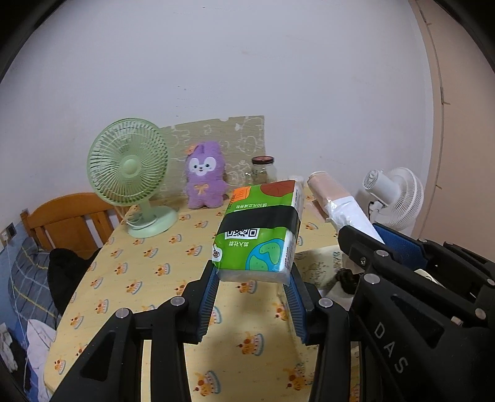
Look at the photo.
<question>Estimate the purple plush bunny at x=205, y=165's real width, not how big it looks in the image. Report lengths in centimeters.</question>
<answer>12.3 centimeters, roughly.</answer>
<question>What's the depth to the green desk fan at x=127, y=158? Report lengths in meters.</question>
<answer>Close to 0.357 meters.</answer>
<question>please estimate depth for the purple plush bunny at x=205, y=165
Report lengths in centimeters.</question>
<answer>I'd say 58.9 centimeters.</answer>
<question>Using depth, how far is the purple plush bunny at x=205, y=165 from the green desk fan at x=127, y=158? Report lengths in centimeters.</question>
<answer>They're about 27.1 centimeters apart.</answer>
